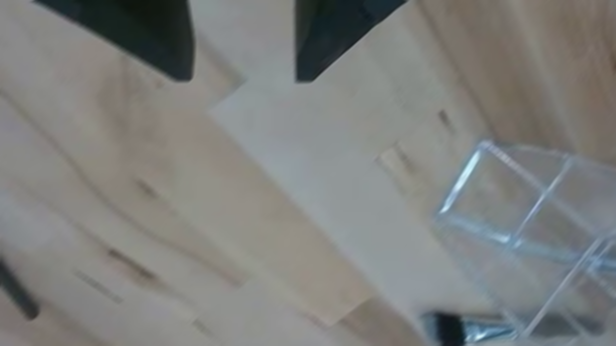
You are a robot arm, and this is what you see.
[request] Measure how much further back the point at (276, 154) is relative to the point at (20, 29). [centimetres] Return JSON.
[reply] {"answer_cm": 5.1}
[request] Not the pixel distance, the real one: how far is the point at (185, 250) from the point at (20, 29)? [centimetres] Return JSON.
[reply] {"answer_cm": 11.8}
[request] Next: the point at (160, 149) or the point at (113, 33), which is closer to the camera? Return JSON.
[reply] {"answer": "point at (113, 33)"}
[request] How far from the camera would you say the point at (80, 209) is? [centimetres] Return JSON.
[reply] {"answer_cm": 20.1}
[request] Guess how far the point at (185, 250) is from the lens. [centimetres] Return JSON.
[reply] {"answer_cm": 22.5}
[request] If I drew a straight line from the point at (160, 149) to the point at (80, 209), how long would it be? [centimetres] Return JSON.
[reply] {"answer_cm": 4.6}
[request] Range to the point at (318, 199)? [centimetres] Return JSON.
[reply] {"answer_cm": 22.8}
